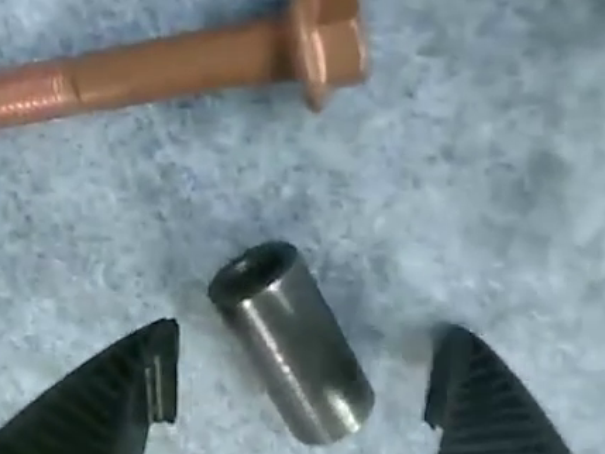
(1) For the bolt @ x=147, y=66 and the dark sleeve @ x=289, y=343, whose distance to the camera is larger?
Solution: The dark sleeve.
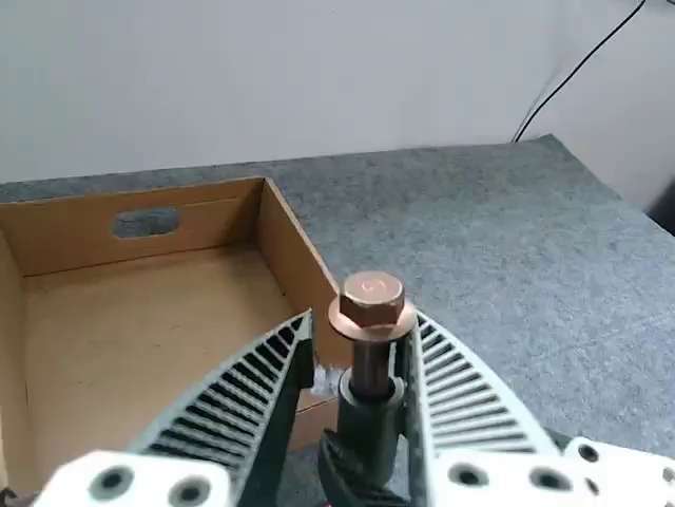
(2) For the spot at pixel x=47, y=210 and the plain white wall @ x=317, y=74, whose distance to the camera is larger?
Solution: The plain white wall @ x=317, y=74.
